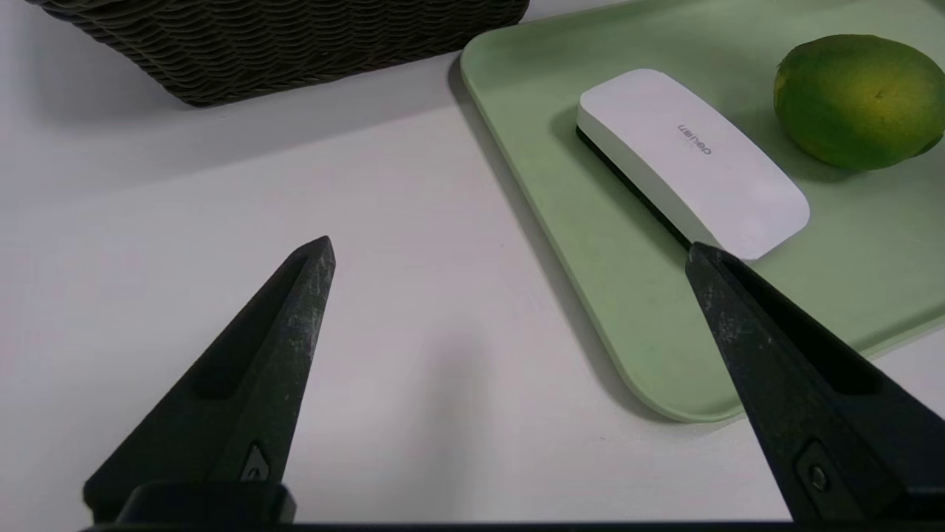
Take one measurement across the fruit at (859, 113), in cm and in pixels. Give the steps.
Real size ≈ 6.9 cm
Edges: (859, 35), (859, 170)
Apparent size = 170 - 35 = 135 px
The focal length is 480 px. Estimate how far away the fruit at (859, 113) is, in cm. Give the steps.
Depth = focal length × real size / apparent size = 480 × 6.9 / 135 = 24.5 cm
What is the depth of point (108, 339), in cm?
22.1
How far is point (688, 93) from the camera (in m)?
0.27
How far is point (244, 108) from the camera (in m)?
0.29
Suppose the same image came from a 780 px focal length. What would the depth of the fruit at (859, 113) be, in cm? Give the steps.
Depth = focal length × real size / apparent size = 780 × 6.9 / 135 = 39.9 cm
